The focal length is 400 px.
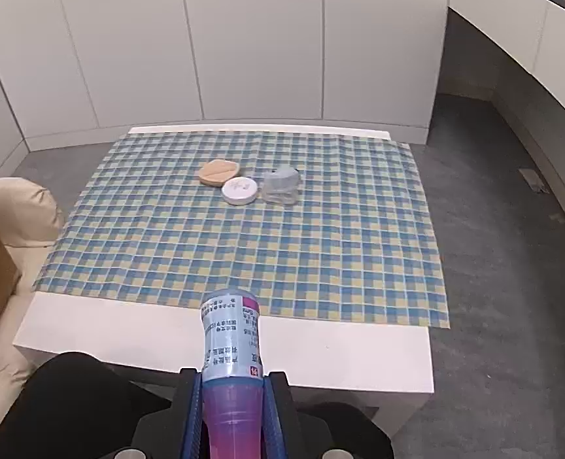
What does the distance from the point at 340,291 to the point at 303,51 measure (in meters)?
1.110

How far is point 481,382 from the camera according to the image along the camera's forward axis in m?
0.877

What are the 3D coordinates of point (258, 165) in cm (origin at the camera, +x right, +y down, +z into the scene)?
(-4.0, -11.3, 71.0)

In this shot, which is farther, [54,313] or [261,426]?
[54,313]

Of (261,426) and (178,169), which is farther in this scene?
(178,169)

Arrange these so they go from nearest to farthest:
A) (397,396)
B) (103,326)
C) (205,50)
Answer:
1. (397,396)
2. (103,326)
3. (205,50)

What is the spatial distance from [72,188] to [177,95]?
0.550 meters

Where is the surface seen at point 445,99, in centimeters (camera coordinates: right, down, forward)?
(86.7, -69.8, 194.0)

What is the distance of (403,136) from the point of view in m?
1.587

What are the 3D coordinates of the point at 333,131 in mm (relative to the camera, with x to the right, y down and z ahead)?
(104, -197, 797)

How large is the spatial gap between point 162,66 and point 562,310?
63.38 inches

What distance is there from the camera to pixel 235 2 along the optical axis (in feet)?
4.050

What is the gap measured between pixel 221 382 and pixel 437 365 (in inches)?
37.22

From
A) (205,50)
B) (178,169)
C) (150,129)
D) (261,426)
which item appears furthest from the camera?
(205,50)

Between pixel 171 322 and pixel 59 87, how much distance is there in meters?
1.443

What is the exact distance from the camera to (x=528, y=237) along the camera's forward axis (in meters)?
1.237

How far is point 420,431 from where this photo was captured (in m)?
0.799

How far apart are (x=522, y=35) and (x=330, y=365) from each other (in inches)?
34.20

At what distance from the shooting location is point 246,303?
0.431 ft

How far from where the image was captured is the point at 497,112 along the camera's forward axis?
188.8cm

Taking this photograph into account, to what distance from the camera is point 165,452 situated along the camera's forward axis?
73 mm

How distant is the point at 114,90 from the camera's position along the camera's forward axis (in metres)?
1.473
